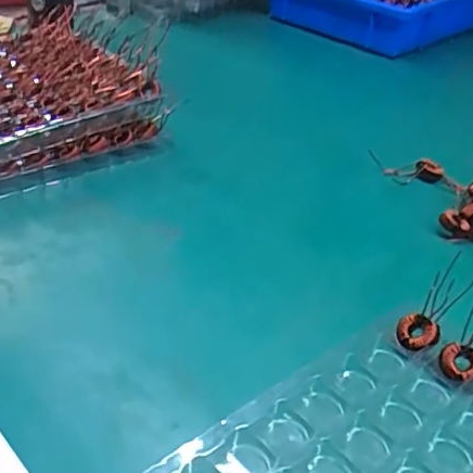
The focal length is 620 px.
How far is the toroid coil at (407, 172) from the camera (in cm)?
66.5
